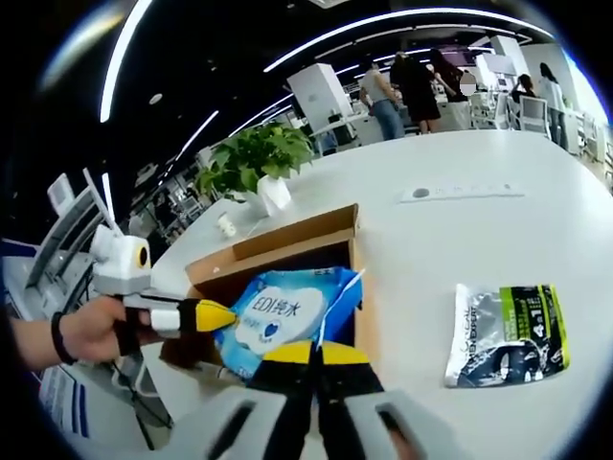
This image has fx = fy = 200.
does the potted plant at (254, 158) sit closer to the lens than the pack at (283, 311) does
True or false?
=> false
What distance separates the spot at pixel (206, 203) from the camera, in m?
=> It's about 4.735 metres away.
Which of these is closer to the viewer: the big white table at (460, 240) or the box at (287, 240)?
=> The closer one is the big white table.
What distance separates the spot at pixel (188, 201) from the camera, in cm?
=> About 454.4 centimetres from the camera.
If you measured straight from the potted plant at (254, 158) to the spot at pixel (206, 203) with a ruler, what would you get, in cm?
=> ~508.9 centimetres
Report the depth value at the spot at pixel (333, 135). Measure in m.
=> Estimated at 4.084 metres.
